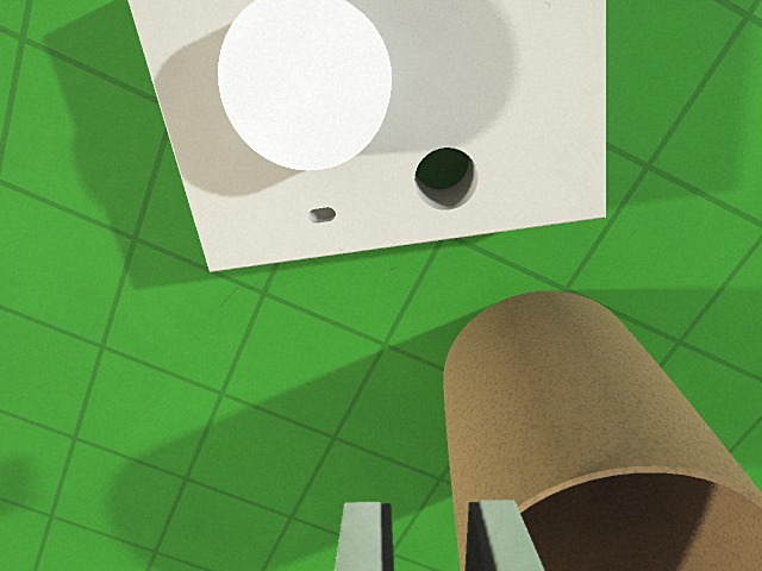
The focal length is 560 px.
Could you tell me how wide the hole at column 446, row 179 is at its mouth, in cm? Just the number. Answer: 1.9
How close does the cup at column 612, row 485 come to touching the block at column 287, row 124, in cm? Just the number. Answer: 3.4
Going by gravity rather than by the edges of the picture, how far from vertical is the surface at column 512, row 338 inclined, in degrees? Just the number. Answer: 1
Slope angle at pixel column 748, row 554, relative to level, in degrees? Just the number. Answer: 90
